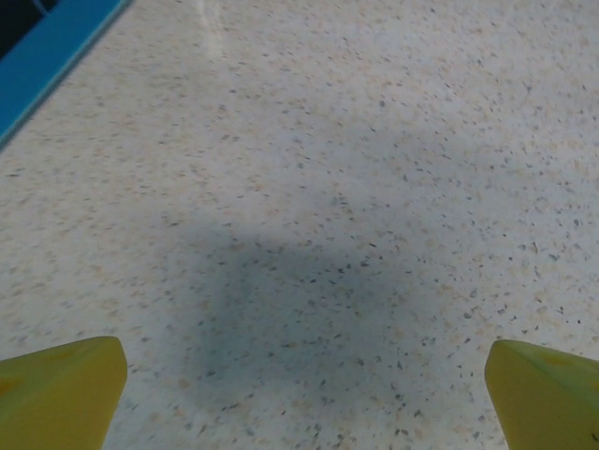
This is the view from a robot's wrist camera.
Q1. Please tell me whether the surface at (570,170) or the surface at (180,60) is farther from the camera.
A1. the surface at (180,60)

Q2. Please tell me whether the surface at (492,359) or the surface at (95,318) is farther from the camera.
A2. the surface at (95,318)

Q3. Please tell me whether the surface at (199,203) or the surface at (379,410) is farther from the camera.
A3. the surface at (199,203)

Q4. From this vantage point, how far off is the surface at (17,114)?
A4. around 249 mm

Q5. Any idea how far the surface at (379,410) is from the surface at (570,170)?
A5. around 167 mm

